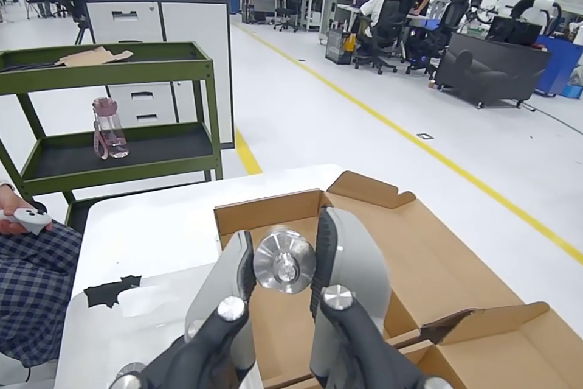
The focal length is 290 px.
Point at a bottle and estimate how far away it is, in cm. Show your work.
Pixel: (109, 136)
Edge pixels: (98, 98), (113, 157)
Span in pixels = sqrt((113 - 98)^2 + (157 - 98)^2) = 61 px
Real span: about 21.7 cm
Distance = focal length * real span / span in pixels = 290 * 21.7 / 61 = 103.2 cm
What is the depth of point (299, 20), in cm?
518.7
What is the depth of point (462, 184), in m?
1.909
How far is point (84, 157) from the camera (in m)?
1.078
